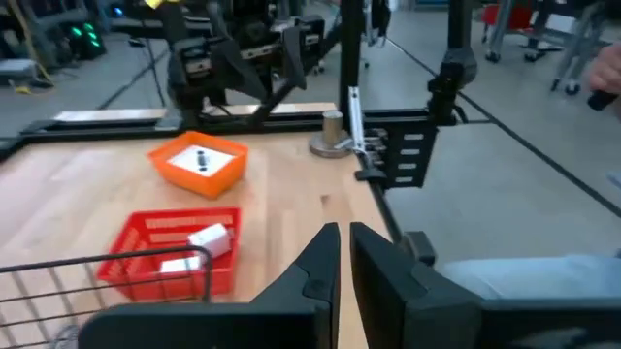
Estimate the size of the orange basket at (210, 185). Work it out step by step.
True span ≈ 15.9 cm
Opposite edges: (155, 149), (241, 176)
Apparent span = √((241 - 155)² + (176 - 149)²) = 90 px
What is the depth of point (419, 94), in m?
3.273
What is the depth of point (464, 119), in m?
0.778
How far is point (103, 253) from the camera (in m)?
0.433
